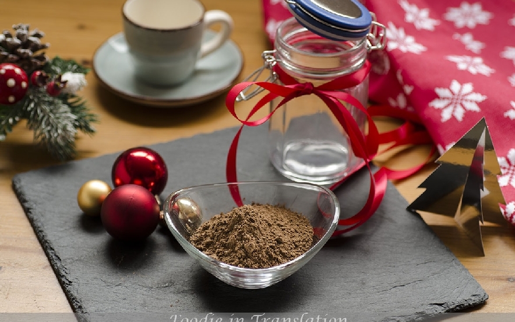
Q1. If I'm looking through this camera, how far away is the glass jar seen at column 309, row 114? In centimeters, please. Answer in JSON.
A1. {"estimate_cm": 68.3}

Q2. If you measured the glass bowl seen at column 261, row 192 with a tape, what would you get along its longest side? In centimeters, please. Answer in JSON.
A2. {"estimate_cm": 11.4}

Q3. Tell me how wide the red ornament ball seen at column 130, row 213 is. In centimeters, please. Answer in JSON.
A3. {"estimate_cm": 3.8}

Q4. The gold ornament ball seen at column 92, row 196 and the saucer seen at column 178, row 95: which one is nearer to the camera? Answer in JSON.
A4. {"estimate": "gold ornament ball"}

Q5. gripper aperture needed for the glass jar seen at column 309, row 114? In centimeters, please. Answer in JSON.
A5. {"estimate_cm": 7.1}

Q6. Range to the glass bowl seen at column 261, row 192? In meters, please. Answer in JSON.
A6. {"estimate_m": 0.617}

